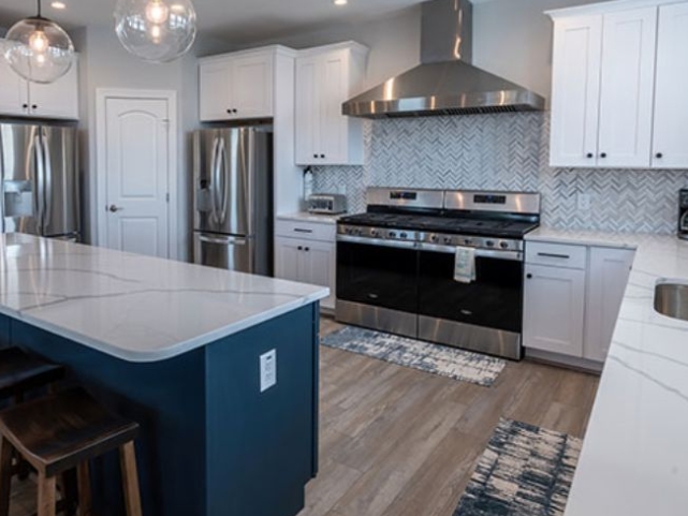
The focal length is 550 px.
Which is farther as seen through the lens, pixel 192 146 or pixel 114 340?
pixel 192 146

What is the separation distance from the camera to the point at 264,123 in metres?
5.38

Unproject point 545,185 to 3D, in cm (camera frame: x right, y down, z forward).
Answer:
(148, -55, 428)

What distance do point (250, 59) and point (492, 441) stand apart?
376 centimetres

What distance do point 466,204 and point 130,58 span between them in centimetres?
330

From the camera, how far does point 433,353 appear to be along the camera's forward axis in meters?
4.01

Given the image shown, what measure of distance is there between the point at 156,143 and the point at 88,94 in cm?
72

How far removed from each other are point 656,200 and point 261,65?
3.26m

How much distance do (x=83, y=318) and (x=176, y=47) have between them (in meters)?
1.26

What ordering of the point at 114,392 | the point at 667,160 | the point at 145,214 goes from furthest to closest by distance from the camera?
the point at 145,214 > the point at 667,160 > the point at 114,392

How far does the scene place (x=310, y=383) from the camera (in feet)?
7.01

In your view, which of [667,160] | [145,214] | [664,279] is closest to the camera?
[664,279]

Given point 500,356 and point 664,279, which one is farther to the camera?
point 500,356

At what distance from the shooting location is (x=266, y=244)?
508 cm

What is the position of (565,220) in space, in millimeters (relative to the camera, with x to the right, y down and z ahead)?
(1607, -282, 4249)

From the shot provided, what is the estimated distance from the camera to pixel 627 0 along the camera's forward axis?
354 cm

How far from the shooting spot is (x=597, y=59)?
368 cm

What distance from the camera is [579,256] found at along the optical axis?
366 cm

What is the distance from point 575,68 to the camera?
12.3 feet

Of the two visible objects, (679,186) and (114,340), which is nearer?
(114,340)

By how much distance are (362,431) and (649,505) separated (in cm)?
217

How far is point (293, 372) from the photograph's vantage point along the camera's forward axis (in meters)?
2.04

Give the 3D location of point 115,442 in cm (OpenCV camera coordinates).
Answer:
(-67, 54, 158)
